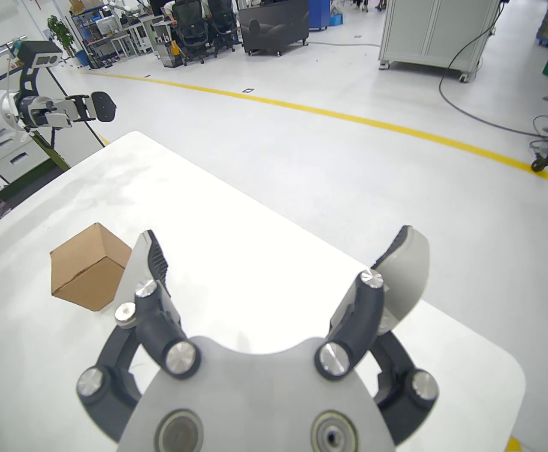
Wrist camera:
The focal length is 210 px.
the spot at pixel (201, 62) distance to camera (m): 3.09
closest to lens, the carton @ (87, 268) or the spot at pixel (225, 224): carton @ (87, 268)
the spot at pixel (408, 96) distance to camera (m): 1.79
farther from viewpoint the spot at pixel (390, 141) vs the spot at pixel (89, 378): spot at pixel (390, 141)
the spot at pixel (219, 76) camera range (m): 2.71
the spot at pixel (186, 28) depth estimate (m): 2.71
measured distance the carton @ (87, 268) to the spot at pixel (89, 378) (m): 0.27
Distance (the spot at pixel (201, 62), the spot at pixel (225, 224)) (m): 3.76
